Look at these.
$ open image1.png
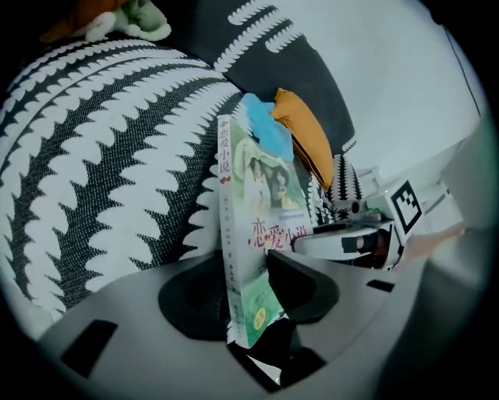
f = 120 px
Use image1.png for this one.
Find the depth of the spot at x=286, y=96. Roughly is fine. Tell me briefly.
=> Maybe 28 centimetres.
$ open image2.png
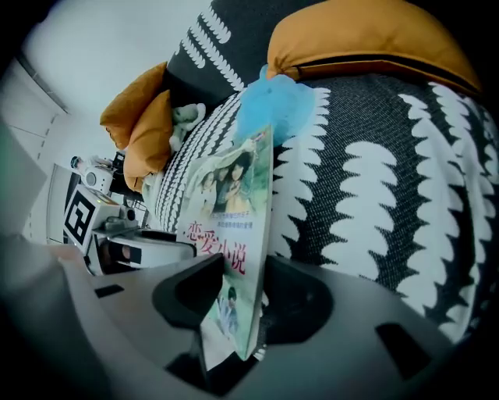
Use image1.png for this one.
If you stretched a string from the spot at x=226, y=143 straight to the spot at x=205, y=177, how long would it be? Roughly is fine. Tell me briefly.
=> Roughly 4 centimetres in a straight line.
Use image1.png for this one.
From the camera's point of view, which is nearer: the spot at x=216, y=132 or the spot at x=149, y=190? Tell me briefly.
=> Closer: the spot at x=149, y=190
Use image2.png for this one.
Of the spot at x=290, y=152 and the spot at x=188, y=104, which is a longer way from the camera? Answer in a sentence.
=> That would be the spot at x=188, y=104.
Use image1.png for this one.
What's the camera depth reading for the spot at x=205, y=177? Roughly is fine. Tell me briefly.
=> About 10 centimetres.
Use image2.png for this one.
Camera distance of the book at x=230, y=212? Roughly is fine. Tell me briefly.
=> Around 12 centimetres.
